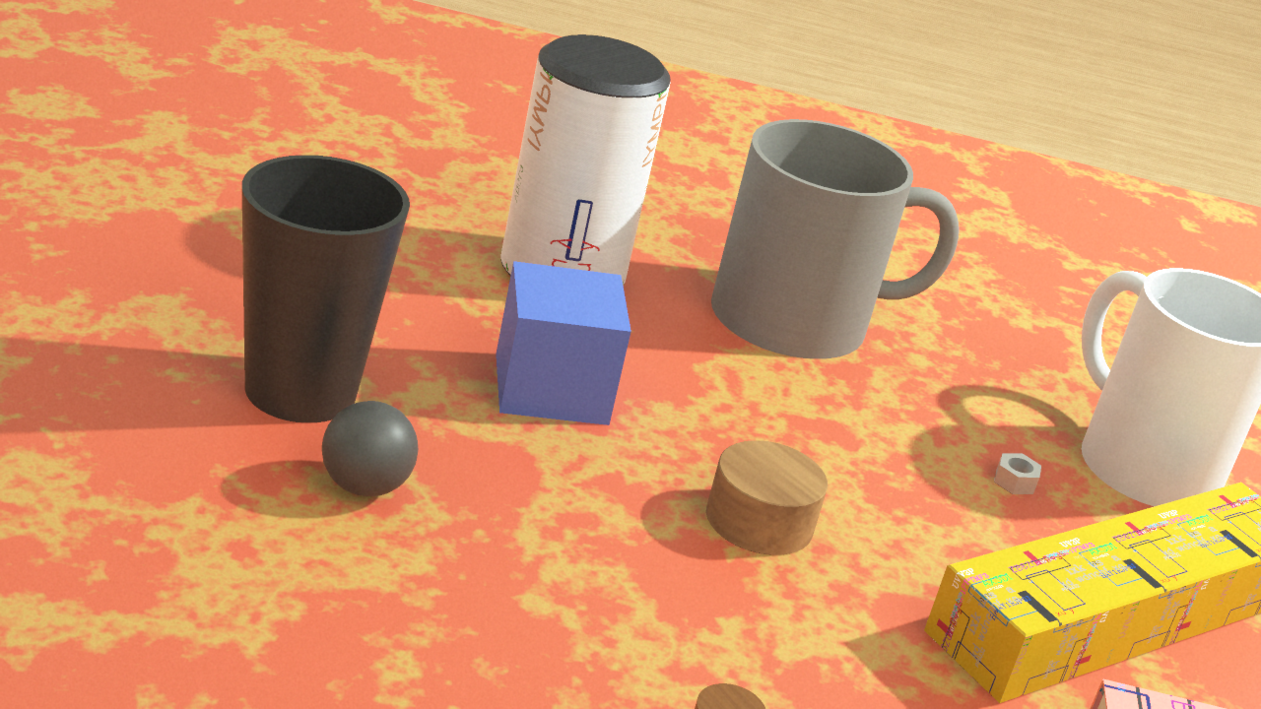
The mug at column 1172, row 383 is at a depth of eighty-nine centimetres.
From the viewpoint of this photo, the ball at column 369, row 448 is seventy-eight centimetres away.
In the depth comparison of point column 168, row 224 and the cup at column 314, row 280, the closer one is the cup at column 314, row 280.
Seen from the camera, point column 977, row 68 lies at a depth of three hundred forty-two centimetres.
